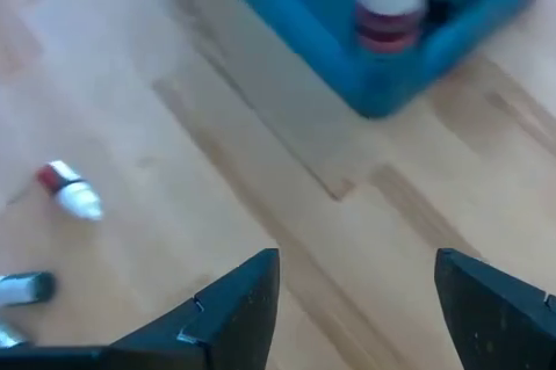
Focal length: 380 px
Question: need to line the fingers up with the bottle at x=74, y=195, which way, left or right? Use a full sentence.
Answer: The side of the gripper that the bottle at x=74, y=195 is on is the left.

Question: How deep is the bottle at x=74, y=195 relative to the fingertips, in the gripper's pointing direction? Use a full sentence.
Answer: The axial distance from the jaws to the bottle at x=74, y=195 is 122 mm.

